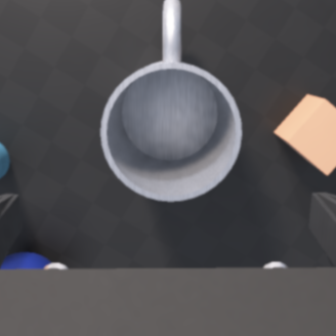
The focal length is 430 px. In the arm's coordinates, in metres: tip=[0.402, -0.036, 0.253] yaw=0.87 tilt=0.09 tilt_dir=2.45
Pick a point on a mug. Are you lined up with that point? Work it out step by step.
Mug: pixel (171, 124)
Where the gripper would land: (165, 117)
Offset right in the picture: about 0.005 m
Offset up in the picture: about -0.005 m
Picture right, in the arm's axes = (cos(yaw), sin(yaw)) = (cos(0.87), sin(0.87)) = (0.645, 0.764)
Picture up, in the arm's axes = (-sin(yaw), cos(yaw)) = (-0.764, 0.645)
Move = offset right * picture right + offset up * picture up = 0.005 * (0.645, 0.764) + (-0.005) * (-0.764, 0.645) = (0.007, 0.001) m
New position = tip + move = (0.402, -0.036) + (0.007, 0.001) = (0.409, -0.035) m
Distance to move = sqrt(0.007^2 + 0.001^2) = 0.007 m
Lined up (within 0.02 m)? 0.007 < 0.02, so yes
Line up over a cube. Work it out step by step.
Cube: pixel (320, 133)
Where the gripper would land: (165, 117)
Offset right in the picture: about 0.099 m
Offset up in the picture: about -0.007 m
Picture right, in the arm's axes = (cos(yaw), sin(yaw)) = (cos(0.87), sin(0.87)) = (0.645, 0.764)
Picture up, in the arm's axes = (-sin(yaw), cos(yaw)) = (-0.764, 0.645)
Move = offset right * picture right + offset up * picture up = 0.099 * (0.645, 0.764) + (-0.007) * (-0.764, 0.645) = (0.069, 0.071) m
New position = tip + move = (0.402, -0.036) + (0.069, 0.071) = (0.471, 0.035) m
Distance to move = sqrt(0.069^2 + 0.071^2) = 0.099 m
Lined up already (within 0.02 m)? 0.099 >= 0.02, so no
